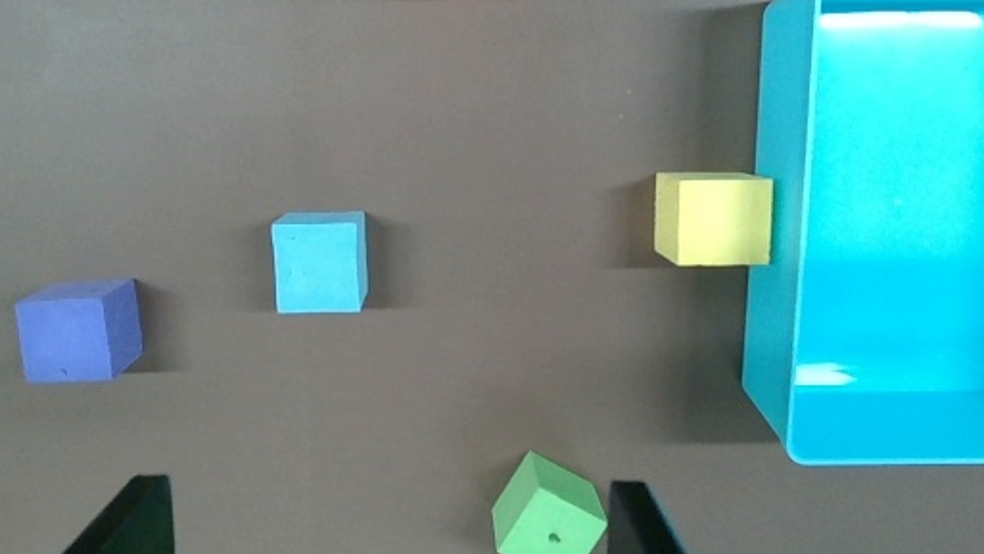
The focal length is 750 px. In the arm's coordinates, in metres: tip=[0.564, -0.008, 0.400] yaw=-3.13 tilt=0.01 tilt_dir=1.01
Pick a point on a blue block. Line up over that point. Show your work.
Blue block: pixel (81, 334)
Spot straight below the gripper: (430, 237)
Offset right in the picture ≈ -0.244 m
Offset up in the picture ≈ -0.057 m
Picture right, in the arm's axes = (cos(yaw), sin(yaw)) = (cos(-3.13), sin(-3.13)) = (-1.000, -0.012)
Picture up, in the arm's axes = (-sin(yaw), cos(yaw)) = (0.012, -1.000)
Move = offset right × picture right + offset up × picture up = -0.244 × (-1.000, -0.012) + (-0.057) × (0.012, -1.000) = (0.243, 0.060) m
Target = tip + move = (0.564, -0.008) + (0.243, 0.060) = (0.807, 0.052) m
Length of the move = √(0.243² + 0.060²) = 0.250 m
Lined up to begin with (within 0.02 m)? 0.250 ≥ 0.02, so no
